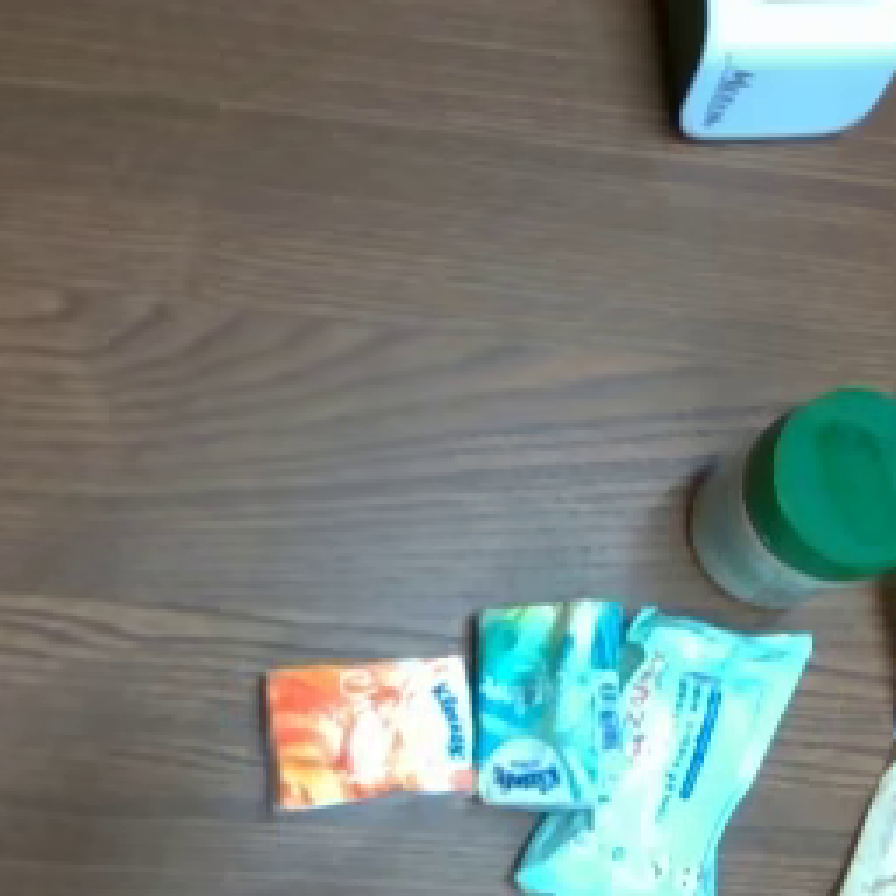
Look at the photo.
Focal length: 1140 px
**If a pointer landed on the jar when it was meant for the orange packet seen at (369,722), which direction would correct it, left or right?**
left

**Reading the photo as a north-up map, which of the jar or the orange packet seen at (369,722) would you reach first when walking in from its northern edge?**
the jar

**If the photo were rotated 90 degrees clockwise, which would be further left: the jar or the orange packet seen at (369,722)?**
the orange packet

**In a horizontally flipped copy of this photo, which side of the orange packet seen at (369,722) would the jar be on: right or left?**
left

